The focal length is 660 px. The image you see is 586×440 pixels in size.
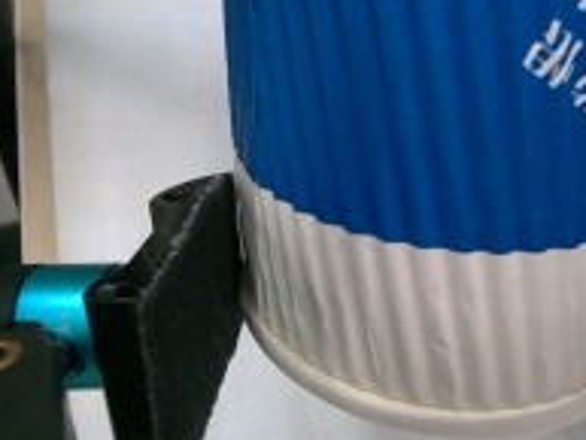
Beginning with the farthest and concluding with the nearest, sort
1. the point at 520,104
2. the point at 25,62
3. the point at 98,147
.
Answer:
the point at 25,62 → the point at 98,147 → the point at 520,104

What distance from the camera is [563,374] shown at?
95mm

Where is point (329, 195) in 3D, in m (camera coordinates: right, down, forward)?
(0.005, -0.003, 0.082)

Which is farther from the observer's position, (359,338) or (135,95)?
(135,95)

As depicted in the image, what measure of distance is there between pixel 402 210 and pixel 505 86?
0.02 m

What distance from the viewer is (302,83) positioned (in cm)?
7.8

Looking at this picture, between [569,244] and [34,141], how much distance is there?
0.25 meters

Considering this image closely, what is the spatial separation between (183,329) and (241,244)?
23 mm

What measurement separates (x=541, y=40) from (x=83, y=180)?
22.7cm

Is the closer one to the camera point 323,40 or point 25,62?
point 323,40

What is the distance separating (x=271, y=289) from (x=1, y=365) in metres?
0.04

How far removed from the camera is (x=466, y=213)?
7.6 cm

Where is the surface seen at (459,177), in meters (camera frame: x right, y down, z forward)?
(0.019, -0.005, 0.075)

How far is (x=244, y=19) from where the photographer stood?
0.277 ft

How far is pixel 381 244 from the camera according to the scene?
81mm

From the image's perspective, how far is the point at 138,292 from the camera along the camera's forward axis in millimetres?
78

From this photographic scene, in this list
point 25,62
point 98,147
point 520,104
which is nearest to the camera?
point 520,104

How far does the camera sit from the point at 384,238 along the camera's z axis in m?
0.08

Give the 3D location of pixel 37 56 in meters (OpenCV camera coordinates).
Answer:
(-0.113, -0.073, 0.320)

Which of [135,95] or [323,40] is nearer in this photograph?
[323,40]

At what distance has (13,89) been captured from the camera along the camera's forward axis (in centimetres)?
31.6

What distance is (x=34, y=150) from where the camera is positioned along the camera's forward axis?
0.28 meters

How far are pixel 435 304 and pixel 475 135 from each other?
0.02m
